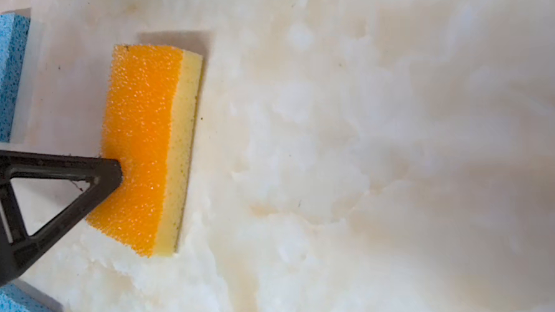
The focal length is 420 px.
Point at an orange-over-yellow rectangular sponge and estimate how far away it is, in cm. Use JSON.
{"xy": [156, 72], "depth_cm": 25.3}
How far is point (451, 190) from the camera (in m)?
0.161
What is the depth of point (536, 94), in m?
0.148
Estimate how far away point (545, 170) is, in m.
0.144
